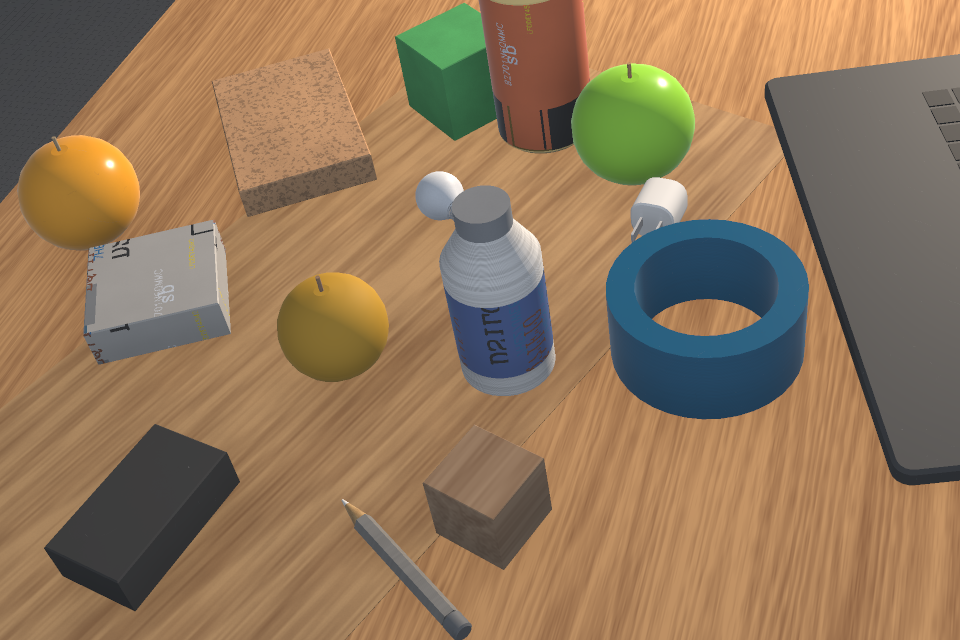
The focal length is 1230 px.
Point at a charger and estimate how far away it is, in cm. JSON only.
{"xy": [657, 206], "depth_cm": 73.9}
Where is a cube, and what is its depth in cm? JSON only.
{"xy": [448, 71], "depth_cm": 82.1}
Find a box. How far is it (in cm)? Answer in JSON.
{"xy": [291, 132], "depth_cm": 85.4}
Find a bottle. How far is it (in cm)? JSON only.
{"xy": [496, 295], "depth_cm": 63.0}
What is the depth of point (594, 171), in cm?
78.2
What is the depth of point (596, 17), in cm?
94.8
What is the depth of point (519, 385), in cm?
68.0
